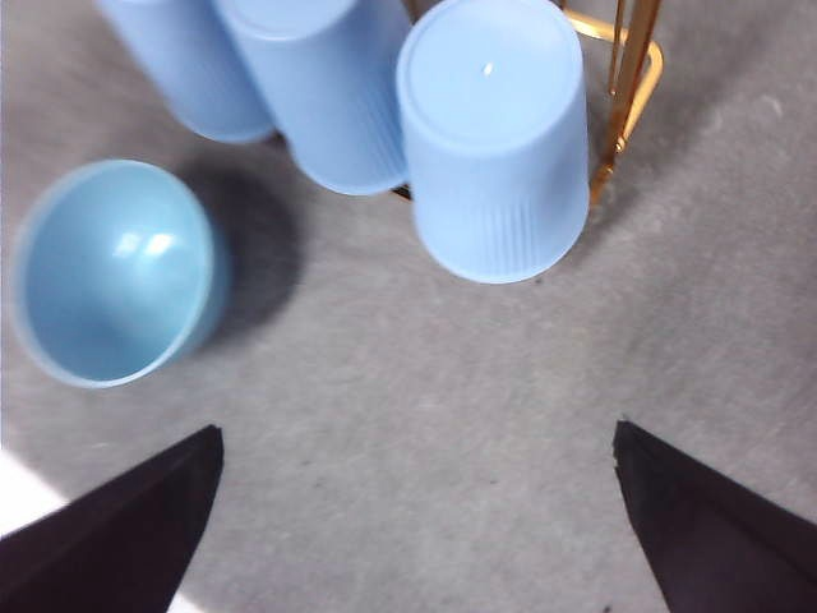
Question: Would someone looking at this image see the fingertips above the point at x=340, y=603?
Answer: yes

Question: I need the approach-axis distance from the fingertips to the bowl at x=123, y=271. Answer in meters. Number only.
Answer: 0.231

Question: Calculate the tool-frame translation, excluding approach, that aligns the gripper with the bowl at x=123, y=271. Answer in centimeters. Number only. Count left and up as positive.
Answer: +18.0, -3.6

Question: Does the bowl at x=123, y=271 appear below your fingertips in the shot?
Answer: no

